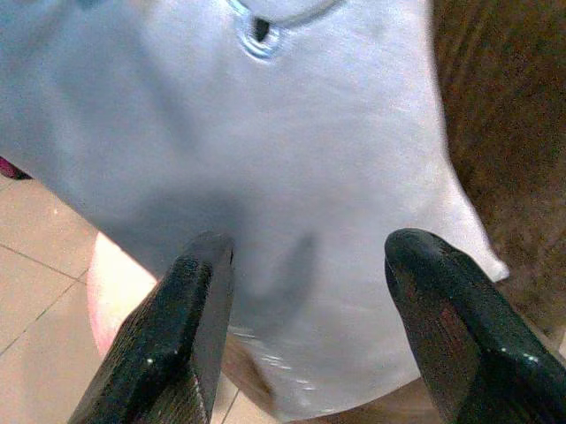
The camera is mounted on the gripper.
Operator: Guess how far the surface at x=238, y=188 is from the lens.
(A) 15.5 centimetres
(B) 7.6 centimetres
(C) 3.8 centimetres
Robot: A
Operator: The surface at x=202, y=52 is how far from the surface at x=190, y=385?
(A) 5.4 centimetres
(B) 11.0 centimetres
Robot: B
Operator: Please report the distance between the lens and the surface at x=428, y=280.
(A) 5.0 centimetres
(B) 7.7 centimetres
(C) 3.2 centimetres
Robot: B
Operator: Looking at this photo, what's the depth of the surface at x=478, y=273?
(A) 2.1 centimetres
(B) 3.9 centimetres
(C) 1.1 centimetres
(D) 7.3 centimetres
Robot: D
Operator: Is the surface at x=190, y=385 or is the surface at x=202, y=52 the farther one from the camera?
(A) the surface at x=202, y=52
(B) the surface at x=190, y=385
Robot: A
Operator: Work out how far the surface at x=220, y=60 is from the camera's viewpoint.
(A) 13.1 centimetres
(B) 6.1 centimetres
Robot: A
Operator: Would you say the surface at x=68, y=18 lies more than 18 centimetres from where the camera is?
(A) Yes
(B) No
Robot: B
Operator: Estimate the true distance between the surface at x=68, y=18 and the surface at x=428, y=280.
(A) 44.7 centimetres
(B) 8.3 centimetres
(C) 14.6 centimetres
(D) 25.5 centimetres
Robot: C
